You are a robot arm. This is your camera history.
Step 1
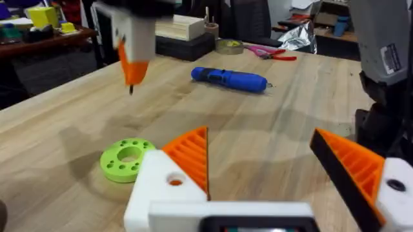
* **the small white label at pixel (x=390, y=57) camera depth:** 0.33 m
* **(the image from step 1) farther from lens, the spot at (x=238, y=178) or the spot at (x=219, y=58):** The spot at (x=219, y=58)
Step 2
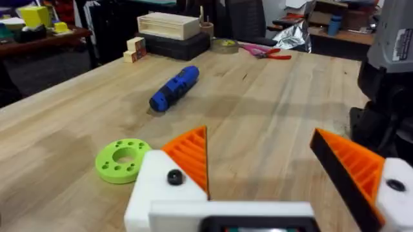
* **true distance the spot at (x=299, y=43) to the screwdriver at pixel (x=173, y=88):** 1.27 m
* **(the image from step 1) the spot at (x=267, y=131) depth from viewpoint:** 0.48 m
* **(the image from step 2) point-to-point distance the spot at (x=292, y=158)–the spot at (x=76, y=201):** 0.34 m
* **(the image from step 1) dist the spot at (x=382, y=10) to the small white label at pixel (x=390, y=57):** 0.07 m
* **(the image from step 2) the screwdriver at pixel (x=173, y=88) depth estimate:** 0.54 m
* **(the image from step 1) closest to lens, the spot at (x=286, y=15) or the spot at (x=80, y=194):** The spot at (x=80, y=194)
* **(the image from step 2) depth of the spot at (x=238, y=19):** 1.72 m
